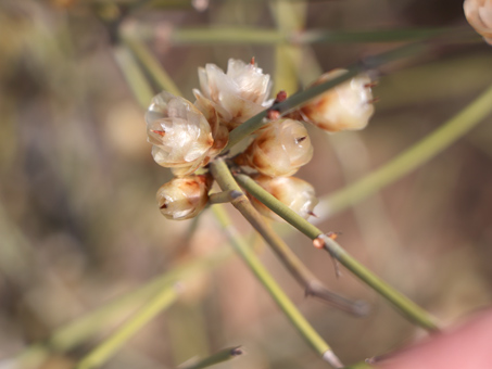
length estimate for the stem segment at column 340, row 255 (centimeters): 3.1
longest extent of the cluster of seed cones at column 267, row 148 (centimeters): 2.8
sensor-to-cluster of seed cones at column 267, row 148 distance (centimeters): 9.4
